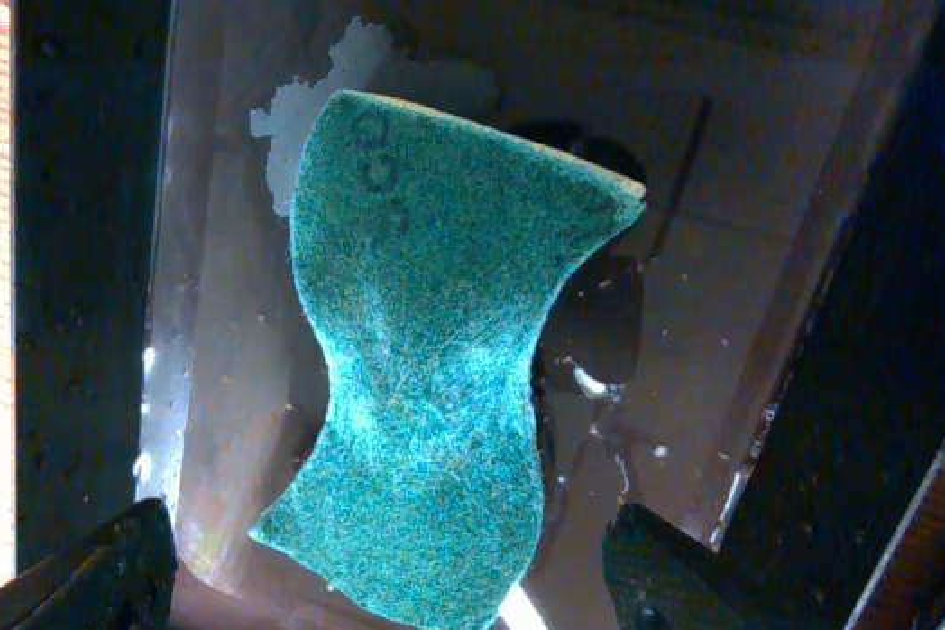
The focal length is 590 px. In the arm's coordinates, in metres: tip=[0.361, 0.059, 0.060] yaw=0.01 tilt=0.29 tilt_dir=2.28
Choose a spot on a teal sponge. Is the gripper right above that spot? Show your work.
Teal sponge: pixel (430, 343)
Spot straight below the gripper: (418, 437)
Offset right in the picture ≈ 0.002 m
Offset up in the picture ≈ 0.022 m
Picture right, in the arm's axes = (cos(yaw), sin(yaw)) = (cos(0.01), sin(0.01)) = (1.000, 0.010)
Picture up, in the arm's axes = (-sin(yaw), cos(yaw)) = (-0.010, 1.000)
Move = offset right × picture right + offset up × picture up = 0.002 × (1.000, 0.010) + 0.022 × (-0.010, 1.000) = (0.002, 0.022) m
Target = tip + move = (0.361, 0.059) + (0.002, 0.022) = (0.363, 0.081) m
Distance to move = √(0.002² + 0.022²) = 0.022 m
Lined up (within 0.02 m)? 0.022 ≥ 0.02, so no
